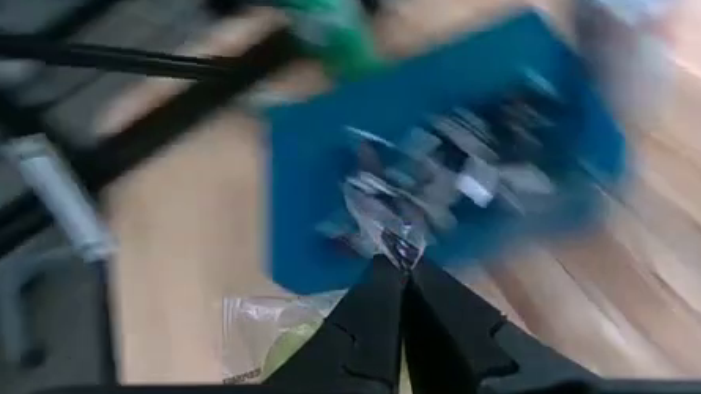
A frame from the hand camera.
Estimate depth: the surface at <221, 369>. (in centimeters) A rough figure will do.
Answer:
42 cm
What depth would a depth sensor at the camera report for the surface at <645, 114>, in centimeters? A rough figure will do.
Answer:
38 cm
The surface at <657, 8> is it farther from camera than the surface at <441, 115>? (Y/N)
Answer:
N
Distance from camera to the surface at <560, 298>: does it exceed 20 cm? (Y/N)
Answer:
Y
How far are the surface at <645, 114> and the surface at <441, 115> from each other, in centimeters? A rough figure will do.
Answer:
16 cm
